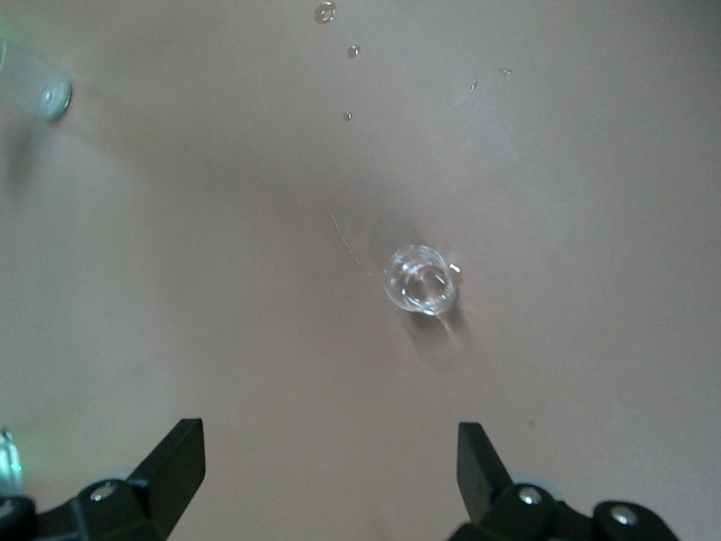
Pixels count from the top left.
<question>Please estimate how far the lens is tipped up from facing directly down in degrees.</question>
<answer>Approximately 24 degrees</answer>
